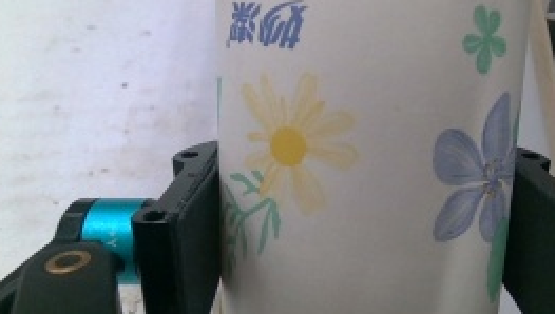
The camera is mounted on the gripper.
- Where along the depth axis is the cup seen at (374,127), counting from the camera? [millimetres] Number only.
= 69
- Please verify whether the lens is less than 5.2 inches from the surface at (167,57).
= no
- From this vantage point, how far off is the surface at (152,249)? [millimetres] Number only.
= 75
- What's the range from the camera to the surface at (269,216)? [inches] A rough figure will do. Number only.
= 3
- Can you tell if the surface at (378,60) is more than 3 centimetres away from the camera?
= yes
